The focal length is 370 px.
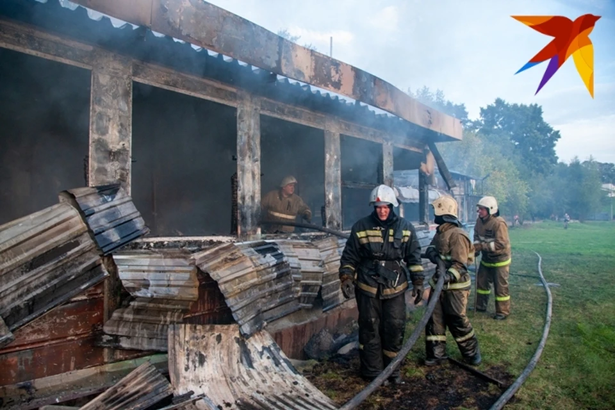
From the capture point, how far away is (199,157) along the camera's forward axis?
8.85m

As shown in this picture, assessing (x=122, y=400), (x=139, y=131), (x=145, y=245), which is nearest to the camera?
(x=122, y=400)

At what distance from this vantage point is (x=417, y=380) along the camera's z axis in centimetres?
446

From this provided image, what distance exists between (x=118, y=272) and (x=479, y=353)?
4437 mm

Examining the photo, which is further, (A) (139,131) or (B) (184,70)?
(A) (139,131)

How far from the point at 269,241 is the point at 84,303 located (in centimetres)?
212

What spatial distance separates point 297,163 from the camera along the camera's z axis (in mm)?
10172

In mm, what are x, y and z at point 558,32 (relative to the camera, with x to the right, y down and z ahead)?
(2966, -2034, 4434)

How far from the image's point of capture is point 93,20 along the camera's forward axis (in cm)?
363

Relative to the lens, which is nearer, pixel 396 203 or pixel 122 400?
pixel 122 400

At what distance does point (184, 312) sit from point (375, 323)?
2164mm

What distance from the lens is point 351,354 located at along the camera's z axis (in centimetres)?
526

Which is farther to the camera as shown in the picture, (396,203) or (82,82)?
(82,82)

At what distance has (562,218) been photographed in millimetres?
54750

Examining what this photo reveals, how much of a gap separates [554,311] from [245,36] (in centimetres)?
731

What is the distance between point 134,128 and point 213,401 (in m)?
6.16

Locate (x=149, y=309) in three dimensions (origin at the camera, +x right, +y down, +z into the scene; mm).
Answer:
(-1589, 1048, 3773)

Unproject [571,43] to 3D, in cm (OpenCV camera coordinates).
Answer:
(307, -188, 436)

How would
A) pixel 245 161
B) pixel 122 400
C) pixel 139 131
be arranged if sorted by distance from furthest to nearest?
pixel 139 131 > pixel 245 161 > pixel 122 400

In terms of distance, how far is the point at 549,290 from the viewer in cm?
851

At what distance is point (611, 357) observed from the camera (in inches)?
195

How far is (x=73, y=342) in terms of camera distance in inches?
141

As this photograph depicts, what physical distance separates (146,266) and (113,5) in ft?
8.45
